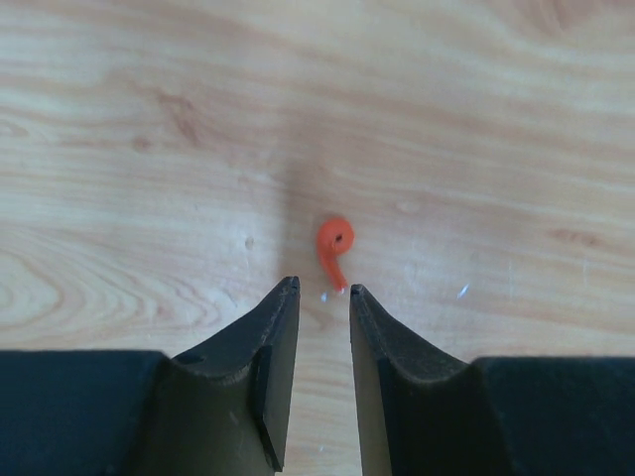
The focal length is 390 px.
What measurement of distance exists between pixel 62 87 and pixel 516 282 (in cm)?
21.4

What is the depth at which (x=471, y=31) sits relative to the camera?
15.9 centimetres

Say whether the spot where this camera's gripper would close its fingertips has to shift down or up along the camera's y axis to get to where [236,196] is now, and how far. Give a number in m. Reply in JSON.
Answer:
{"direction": "up", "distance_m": 0.038}

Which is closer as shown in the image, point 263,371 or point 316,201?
point 263,371

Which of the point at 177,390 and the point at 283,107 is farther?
the point at 283,107

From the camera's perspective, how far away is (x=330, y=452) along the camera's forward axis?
19.2 centimetres

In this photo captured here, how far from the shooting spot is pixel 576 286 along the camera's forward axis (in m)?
0.180

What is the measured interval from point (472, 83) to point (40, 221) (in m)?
0.195

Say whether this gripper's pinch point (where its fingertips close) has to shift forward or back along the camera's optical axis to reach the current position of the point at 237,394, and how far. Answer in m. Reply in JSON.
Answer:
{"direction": "back", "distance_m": 0.095}

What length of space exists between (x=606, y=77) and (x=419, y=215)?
99 millimetres

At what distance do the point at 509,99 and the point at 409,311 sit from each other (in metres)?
0.103

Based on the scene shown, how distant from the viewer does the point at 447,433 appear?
40 millimetres

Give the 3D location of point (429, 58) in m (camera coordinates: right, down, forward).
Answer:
(0.044, -0.076, 0.160)

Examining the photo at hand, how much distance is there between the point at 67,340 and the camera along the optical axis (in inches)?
6.93

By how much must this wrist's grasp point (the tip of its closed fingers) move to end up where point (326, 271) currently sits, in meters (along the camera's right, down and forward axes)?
(0.002, -0.005, 0.025)

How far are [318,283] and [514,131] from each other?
108 millimetres

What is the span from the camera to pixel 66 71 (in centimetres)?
15.6

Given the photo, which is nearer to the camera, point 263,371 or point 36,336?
point 263,371

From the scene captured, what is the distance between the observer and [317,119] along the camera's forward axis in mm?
163

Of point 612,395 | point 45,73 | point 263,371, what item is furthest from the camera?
point 45,73

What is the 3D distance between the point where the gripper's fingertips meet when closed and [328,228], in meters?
0.032

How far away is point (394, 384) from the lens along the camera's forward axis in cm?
5.3

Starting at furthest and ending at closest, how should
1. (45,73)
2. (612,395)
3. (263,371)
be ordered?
(45,73) > (263,371) > (612,395)

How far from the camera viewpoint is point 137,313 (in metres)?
0.175

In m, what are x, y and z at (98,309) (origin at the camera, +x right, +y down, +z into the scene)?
(-0.102, 0.031, 0.174)

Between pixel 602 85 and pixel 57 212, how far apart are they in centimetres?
24.2

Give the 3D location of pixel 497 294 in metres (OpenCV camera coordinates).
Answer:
(0.081, 0.024, 0.180)
